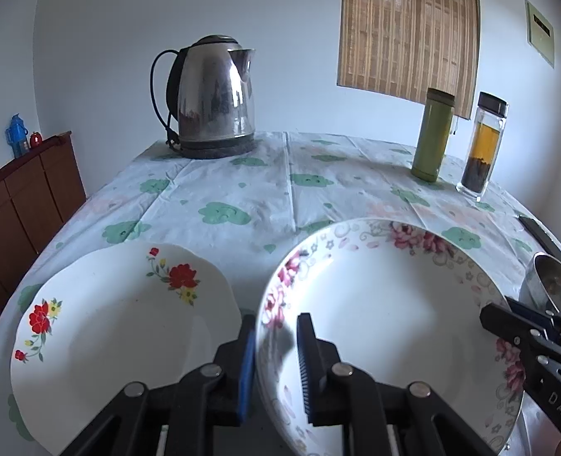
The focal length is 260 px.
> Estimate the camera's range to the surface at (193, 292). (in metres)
0.165 metres
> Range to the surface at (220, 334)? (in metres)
0.134 metres
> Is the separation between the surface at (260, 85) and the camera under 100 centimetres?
nope
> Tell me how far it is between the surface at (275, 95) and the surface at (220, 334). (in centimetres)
168.1 centimetres
